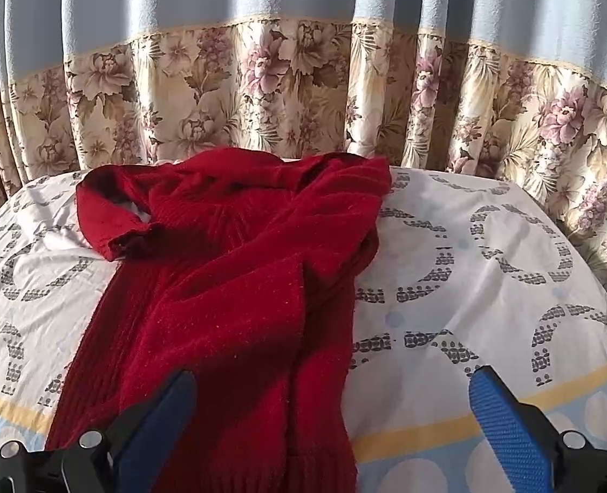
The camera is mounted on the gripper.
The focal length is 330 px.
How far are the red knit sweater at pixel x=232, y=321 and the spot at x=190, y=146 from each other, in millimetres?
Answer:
600
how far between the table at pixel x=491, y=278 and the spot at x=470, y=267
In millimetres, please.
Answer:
26
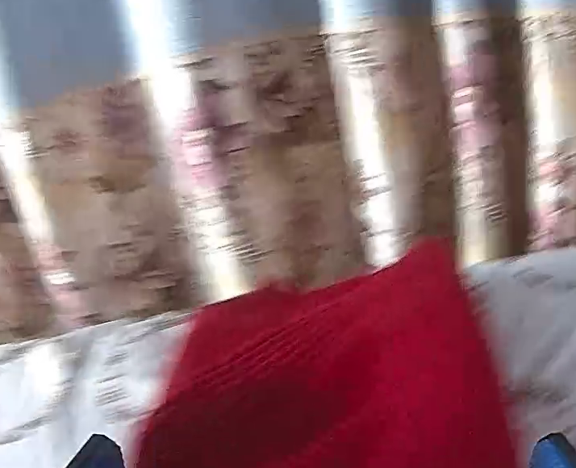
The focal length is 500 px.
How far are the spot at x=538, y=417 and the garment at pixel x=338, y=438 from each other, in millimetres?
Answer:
156
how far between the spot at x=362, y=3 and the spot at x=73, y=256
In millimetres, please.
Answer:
461
